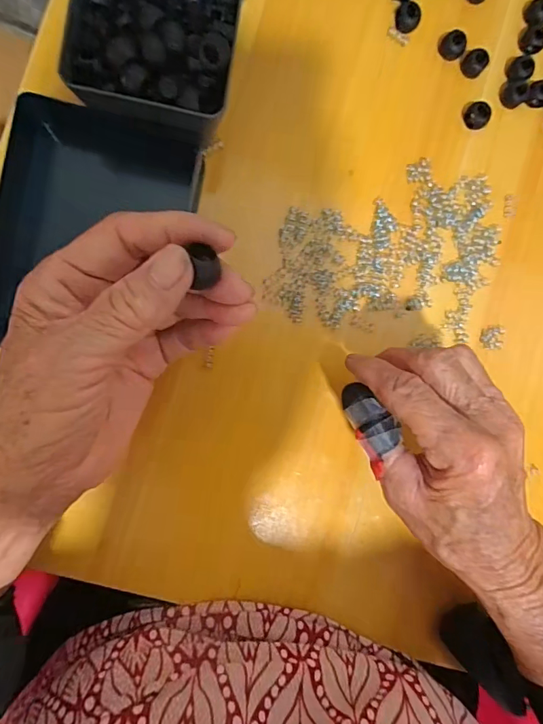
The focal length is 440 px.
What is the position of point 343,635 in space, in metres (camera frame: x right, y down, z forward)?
(0.048, 0.180, 0.287)

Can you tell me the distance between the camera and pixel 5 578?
216 millimetres

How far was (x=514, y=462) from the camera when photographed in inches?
8.24

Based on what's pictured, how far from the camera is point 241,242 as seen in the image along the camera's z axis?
29.3 centimetres

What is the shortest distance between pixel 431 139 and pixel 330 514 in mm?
276

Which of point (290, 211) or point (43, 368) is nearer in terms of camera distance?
point (43, 368)

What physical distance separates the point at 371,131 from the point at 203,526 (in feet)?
0.972

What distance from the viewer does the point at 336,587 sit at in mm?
308

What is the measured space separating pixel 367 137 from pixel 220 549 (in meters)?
0.301

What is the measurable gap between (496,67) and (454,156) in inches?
2.98

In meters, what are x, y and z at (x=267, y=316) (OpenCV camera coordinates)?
(-0.003, -0.031, 0.295)

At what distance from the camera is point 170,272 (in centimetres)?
16.1

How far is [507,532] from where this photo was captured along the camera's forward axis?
21.5 centimetres

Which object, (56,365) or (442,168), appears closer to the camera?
(56,365)

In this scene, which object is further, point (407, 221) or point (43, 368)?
point (407, 221)

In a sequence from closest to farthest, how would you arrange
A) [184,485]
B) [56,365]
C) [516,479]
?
[56,365], [516,479], [184,485]

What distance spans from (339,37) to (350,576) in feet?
1.238

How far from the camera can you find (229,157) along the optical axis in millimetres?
294

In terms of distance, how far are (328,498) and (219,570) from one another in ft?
0.290

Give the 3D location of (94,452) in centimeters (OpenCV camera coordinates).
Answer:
(-7.8, 4.0, 19.1)

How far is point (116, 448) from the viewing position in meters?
0.204

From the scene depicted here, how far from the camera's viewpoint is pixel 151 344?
0.713 ft

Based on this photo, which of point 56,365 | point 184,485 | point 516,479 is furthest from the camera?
point 184,485
